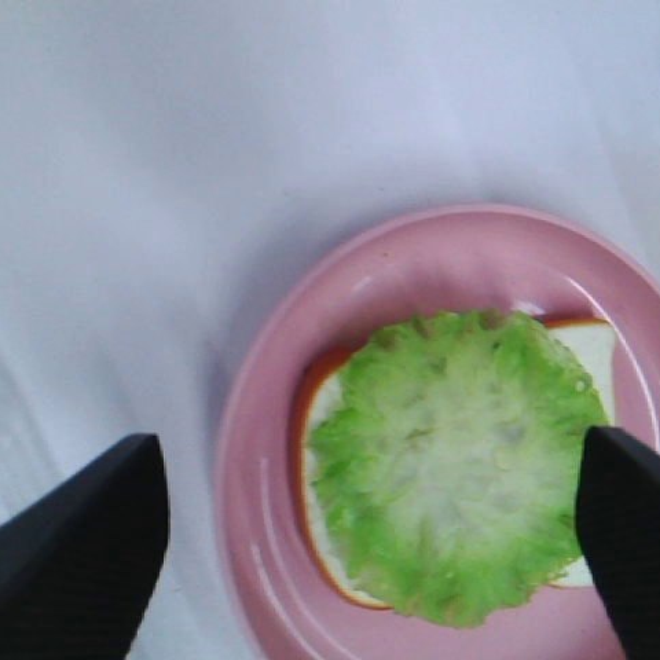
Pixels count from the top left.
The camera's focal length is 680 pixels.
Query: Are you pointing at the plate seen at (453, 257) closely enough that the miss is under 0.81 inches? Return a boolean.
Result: false
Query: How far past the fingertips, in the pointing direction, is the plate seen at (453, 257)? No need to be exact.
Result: 6 inches
